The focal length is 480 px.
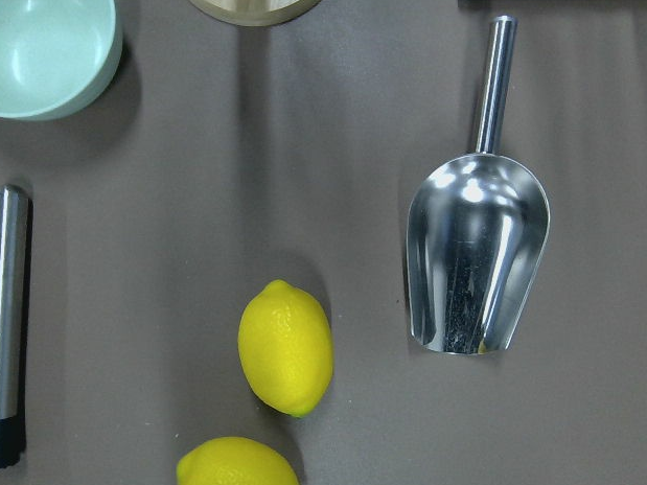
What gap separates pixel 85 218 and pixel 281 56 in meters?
0.201

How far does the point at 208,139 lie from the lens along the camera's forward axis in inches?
14.99

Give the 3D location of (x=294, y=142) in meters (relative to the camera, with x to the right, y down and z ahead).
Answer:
(-0.023, -0.078, 0.379)

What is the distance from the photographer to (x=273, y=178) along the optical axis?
0.378 m

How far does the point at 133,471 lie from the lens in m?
0.367

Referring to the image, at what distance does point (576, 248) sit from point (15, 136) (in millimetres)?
449

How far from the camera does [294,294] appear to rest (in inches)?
12.96

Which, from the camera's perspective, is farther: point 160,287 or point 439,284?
point 160,287

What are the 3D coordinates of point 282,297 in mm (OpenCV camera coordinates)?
(-27, 37, 324)

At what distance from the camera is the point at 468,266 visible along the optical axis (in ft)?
1.128

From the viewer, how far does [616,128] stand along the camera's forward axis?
37.3cm

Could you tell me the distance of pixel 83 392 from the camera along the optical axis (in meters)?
0.371

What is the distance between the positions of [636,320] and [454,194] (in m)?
0.174

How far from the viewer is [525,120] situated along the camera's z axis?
0.376 m

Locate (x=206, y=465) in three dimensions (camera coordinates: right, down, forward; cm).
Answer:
(-7.6, 14.5, 31.4)

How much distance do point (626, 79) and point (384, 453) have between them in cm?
34.3

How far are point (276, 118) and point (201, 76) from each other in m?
0.069

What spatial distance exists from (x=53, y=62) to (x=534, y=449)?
1.563ft

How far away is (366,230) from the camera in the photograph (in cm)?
37.4

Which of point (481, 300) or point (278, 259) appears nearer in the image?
point (481, 300)

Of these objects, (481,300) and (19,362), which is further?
(19,362)
